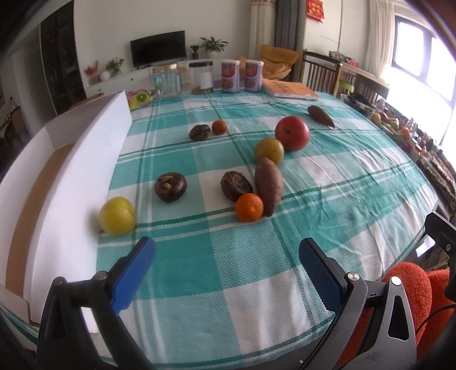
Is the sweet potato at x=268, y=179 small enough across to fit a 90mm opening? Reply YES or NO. YES
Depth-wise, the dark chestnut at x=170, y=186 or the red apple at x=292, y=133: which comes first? the dark chestnut
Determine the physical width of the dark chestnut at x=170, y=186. ~43mm
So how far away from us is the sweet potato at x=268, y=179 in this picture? ~220mm
